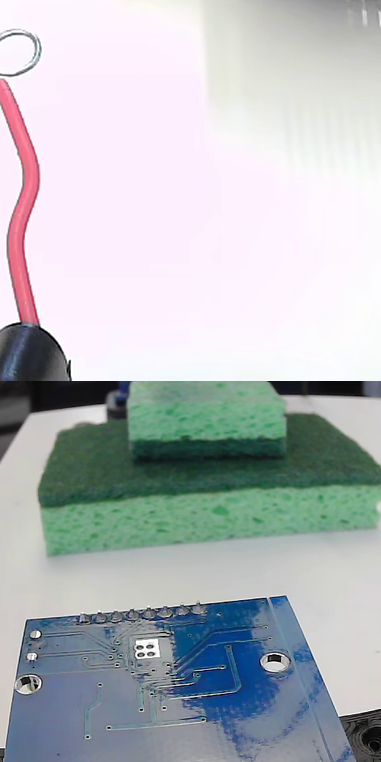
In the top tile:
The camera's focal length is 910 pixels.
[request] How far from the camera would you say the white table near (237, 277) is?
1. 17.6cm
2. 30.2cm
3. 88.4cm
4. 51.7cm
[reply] 2
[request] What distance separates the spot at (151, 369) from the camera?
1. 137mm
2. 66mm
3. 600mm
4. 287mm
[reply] 4
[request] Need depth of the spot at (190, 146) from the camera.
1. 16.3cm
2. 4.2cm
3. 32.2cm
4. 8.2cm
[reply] 3
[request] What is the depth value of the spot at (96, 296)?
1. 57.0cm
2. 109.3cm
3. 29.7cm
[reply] 3
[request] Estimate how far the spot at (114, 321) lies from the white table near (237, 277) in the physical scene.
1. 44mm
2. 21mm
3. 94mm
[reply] 1
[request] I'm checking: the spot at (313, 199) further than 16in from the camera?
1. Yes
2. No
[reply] 2
